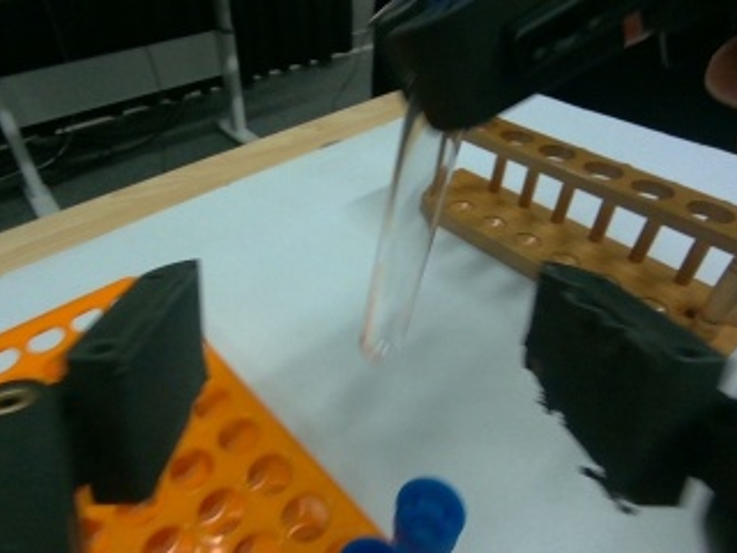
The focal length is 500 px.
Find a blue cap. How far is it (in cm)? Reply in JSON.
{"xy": [429, 512], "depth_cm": 11.6}
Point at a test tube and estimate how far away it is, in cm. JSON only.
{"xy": [429, 146], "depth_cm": 10.6}
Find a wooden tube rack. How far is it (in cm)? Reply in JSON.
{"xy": [526, 231], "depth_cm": 37.3}
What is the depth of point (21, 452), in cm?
5.5
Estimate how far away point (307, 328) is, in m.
0.323
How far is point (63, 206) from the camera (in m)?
1.640
